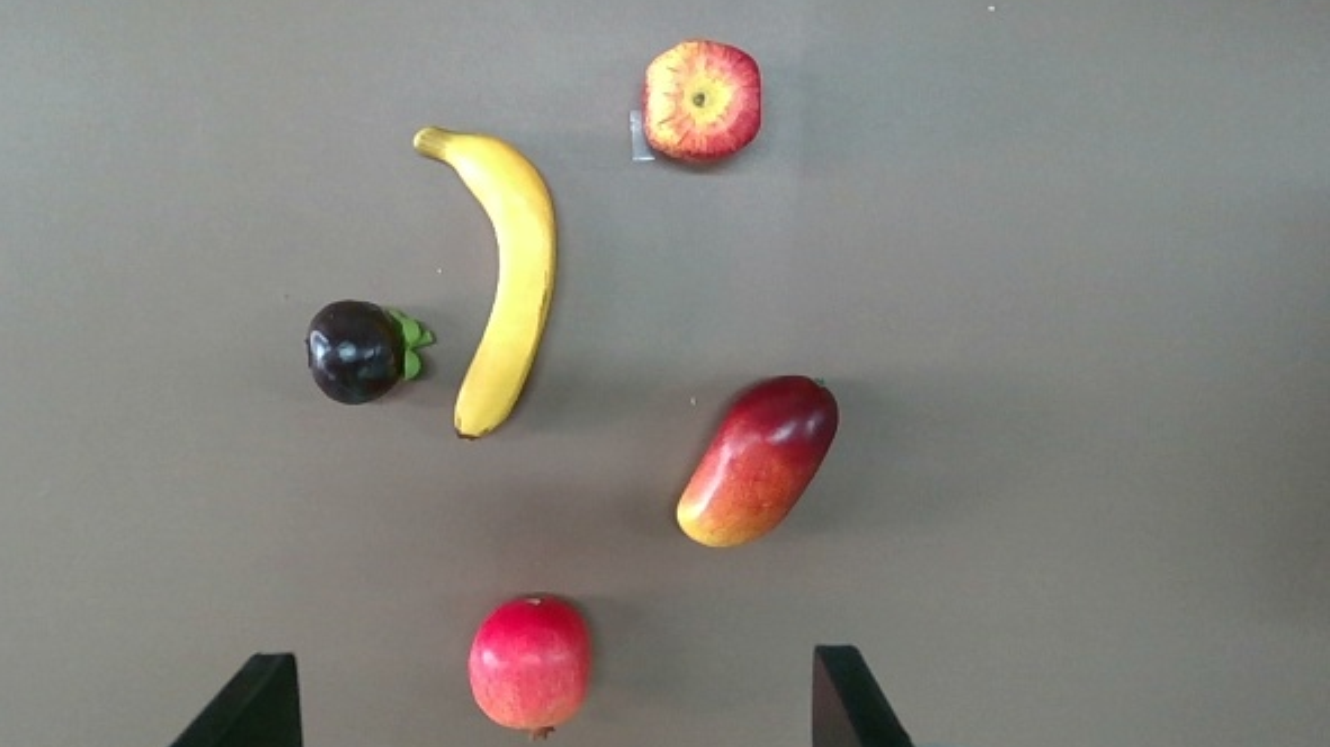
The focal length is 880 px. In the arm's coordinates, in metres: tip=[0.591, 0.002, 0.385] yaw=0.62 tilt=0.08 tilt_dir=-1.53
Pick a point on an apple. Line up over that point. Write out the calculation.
Apple: at (703, 84)
Spot straight below the gripper: (627, 344)
Error right in the image: about 0.045 m
Error up in the image: about 0.151 m
Image right, in the arm's axes = (cos(yaw), sin(yaw)) = (cos(0.62), sin(0.62)) = (0.814, 0.581)
Image up, in the arm's axes = (-sin(yaw), cos(yaw)) = (-0.581, 0.814)
Move = error right * image right + error up * image up = 0.045 * (0.814, 0.581) + 0.151 * (-0.581, 0.814) = (-0.051, 0.149) m
Target = tip + move = (0.591, 0.002) + (-0.051, 0.149) = (0.540, 0.151) m
Distance to move = sqrt((-0.051)^2 + 0.149^2) = 0.157 m
Lined up before the move (within 0.02 m)? 0.157 >= 0.02, so no
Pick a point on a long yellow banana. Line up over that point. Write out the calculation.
Long yellow banana: at (498, 174)
Spot straight below the gripper: (627, 344)
Error right in the image: about -0.073 m
Error up in the image: about 0.106 m
Image right, in the arm's axes = (cos(yaw), sin(yaw)) = (cos(0.62), sin(0.62)) = (0.814, 0.581)
Image up, in the arm's axes = (-sin(yaw), cos(yaw)) = (-0.581, 0.814)
Move = error right * image right + error up * image up = -0.073 * (0.814, 0.581) + 0.106 * (-0.581, 0.814) = (-0.121, 0.044) m
Target = tip + move = (0.591, 0.002) + (-0.121, 0.044) = (0.470, 0.046) m
Distance to move = sqrt((-0.121)^2 + 0.044^2) = 0.129 m
Lined up before the move (within 0.02 m)? 0.129 >= 0.02, so no
